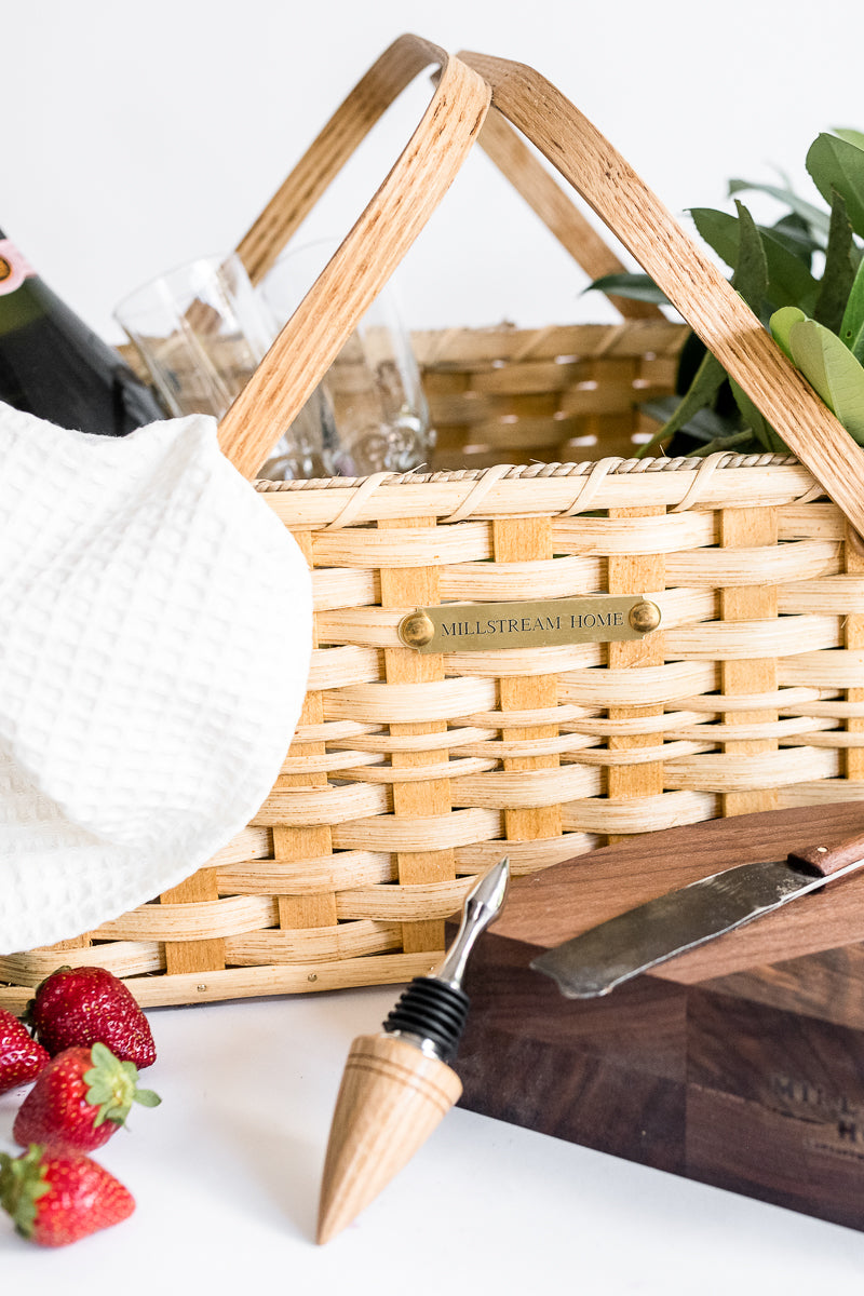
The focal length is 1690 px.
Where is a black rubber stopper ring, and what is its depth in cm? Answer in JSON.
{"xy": [432, 1013], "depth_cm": 48.3}
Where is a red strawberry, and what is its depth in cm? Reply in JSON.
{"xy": [79, 1101], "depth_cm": 50.5}
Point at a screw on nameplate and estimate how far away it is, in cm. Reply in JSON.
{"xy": [527, 622], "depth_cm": 57.7}
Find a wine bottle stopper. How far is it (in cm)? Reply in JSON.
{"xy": [403, 1071], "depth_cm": 47.2}
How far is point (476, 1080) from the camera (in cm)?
53.1
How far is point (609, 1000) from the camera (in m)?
0.498
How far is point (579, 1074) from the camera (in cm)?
51.3
